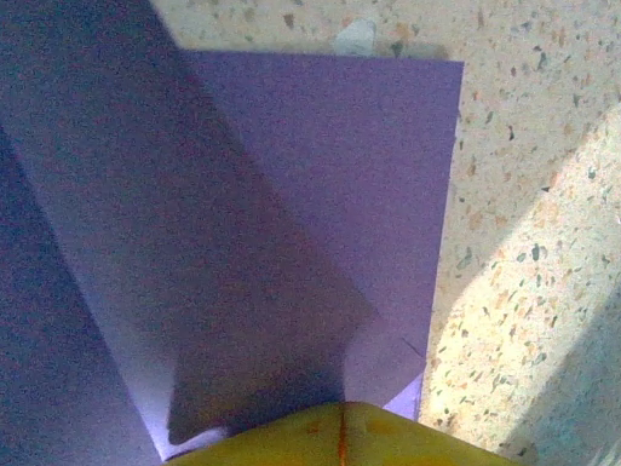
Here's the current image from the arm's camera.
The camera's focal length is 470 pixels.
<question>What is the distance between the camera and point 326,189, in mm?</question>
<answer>74 millimeters</answer>
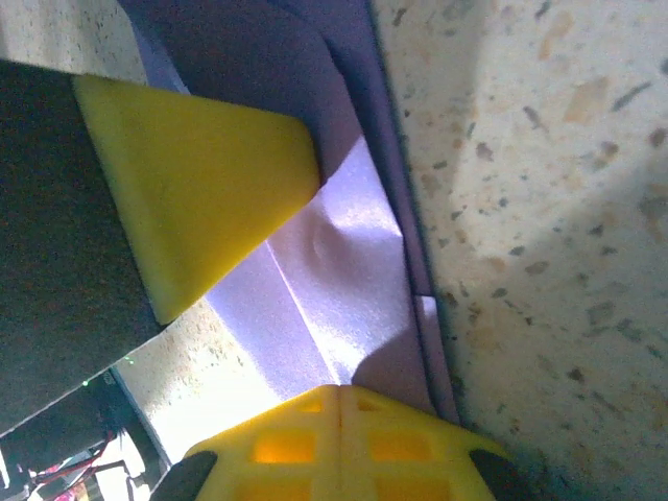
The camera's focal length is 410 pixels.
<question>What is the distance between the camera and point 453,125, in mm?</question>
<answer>58 millimeters</answer>
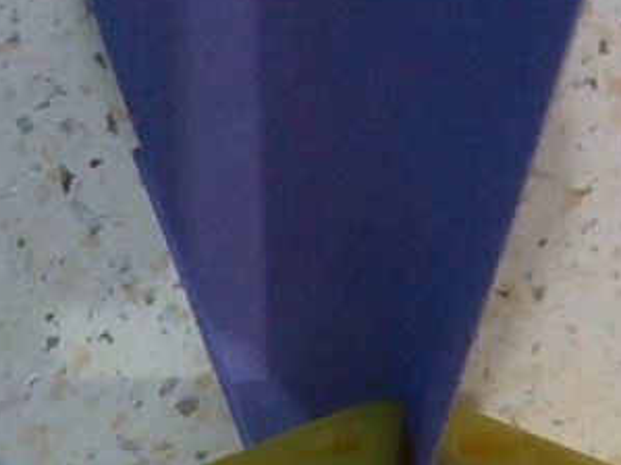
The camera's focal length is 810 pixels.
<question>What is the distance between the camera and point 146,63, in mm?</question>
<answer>101 millimeters</answer>
